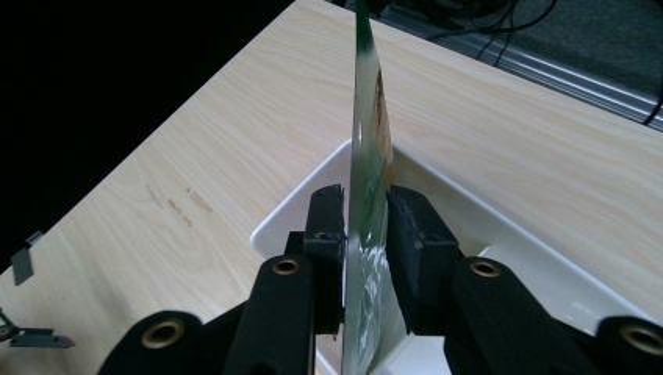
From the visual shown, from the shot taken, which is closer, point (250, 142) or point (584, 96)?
point (250, 142)

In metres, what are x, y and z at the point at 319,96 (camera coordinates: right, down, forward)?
(-0.013, -0.109, 0.405)

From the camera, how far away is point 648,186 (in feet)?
0.908

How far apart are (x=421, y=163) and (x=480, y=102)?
164mm

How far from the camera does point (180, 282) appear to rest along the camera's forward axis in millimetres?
343

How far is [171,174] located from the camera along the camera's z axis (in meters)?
0.410

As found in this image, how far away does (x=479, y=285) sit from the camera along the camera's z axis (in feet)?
0.205

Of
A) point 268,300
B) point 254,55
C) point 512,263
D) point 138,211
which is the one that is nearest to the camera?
point 268,300

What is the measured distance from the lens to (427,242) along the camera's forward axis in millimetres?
71

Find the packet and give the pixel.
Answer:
[368, 194]

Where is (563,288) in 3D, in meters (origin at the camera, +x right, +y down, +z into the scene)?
(0.140, 0.061, 0.202)

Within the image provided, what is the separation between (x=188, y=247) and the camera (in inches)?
14.16

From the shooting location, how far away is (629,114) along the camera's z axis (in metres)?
0.984

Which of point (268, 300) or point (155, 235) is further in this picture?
point (155, 235)

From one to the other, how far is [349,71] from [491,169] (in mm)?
202

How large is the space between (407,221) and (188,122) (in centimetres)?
42.4

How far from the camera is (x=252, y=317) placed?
0.056 m

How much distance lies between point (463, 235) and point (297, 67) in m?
0.297
